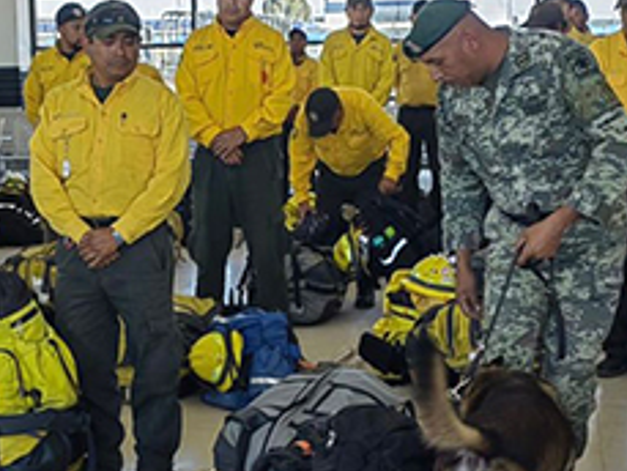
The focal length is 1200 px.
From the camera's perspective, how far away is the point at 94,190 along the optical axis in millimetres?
3788

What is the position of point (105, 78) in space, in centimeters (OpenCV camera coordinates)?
(-67, -51, 381)

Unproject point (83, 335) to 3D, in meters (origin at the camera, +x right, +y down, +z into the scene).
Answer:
(-0.74, 0.33, 3.85)

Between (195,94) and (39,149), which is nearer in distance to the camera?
(39,149)

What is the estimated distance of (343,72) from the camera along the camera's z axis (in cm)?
935

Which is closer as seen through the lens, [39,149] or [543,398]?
[543,398]

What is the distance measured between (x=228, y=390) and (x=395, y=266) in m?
2.16

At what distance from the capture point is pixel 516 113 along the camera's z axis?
3176 millimetres

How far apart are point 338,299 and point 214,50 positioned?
5.23 ft

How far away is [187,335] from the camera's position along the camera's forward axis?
5188 mm

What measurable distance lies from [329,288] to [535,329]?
3.27m

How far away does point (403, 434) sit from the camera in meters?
3.24

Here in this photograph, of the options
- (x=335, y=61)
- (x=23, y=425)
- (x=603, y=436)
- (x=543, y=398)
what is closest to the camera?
(x=543, y=398)

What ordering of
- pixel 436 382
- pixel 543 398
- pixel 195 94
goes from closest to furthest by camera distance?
pixel 436 382, pixel 543 398, pixel 195 94

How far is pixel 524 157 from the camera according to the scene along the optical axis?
3.20 meters

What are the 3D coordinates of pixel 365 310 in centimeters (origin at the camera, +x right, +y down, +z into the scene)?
(28, 42, 690)

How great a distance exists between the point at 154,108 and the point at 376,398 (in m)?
1.14

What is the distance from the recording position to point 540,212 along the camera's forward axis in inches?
127

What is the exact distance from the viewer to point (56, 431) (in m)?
3.69

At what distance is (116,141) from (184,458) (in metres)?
1.25

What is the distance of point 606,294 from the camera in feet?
10.9

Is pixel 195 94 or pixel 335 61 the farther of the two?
pixel 335 61

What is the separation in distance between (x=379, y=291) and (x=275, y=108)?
190 cm
